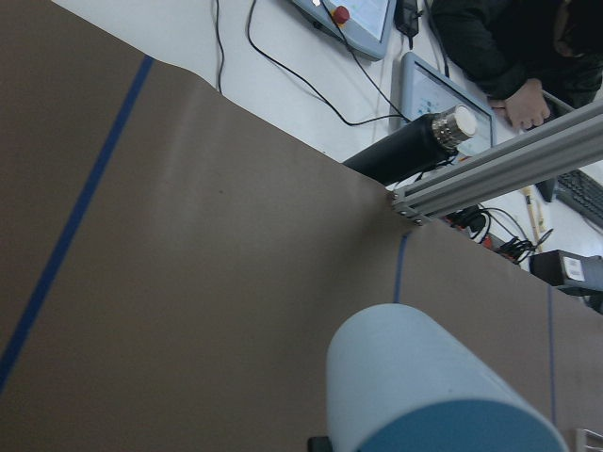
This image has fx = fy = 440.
In camera coordinates, pixel (322, 225) has a depth of 522 mm.
From the viewpoint of this photo, pixel (203, 271) is 416 mm away.
Measured from the camera, the farther of pixel (296, 276) and pixel (105, 230) is pixel (296, 276).
The camera is separated from pixel (316, 76) by 775 mm.
Relative to the camera, pixel (111, 153) sits at a depth of 385 mm.
By my estimate, pixel (74, 176) is 362 mm from the camera.
The 3D distance between pixel (111, 153) and pixel (322, 225) comes to 244 mm.
